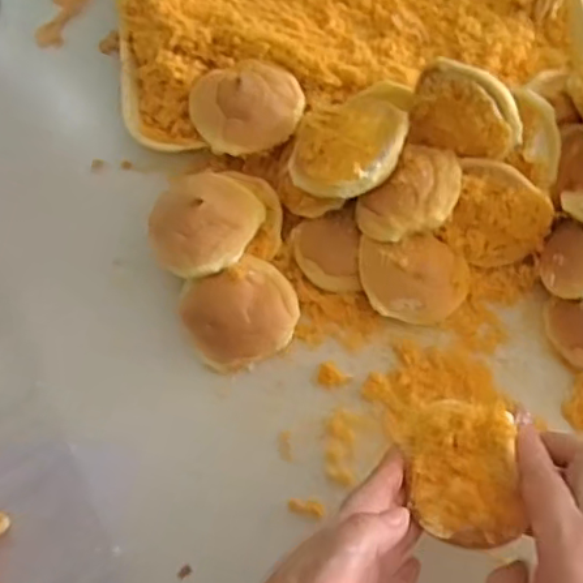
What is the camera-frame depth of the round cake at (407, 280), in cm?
50.6
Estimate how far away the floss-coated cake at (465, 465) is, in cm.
38.9
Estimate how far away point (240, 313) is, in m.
0.484
